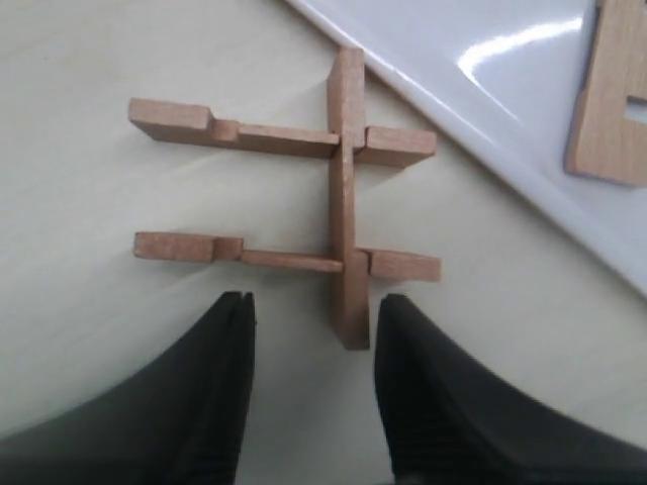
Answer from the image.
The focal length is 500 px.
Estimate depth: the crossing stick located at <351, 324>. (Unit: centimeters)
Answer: Approx. 11.9cm.
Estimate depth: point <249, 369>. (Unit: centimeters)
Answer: Approx. 11.2cm.
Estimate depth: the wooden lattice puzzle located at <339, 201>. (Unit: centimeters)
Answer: Approx. 12.8cm.
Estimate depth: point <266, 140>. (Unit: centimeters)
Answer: Approx. 12.7cm.
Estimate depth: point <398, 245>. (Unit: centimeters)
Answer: Approx. 14.6cm.
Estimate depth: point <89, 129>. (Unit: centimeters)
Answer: Approx. 13.9cm.
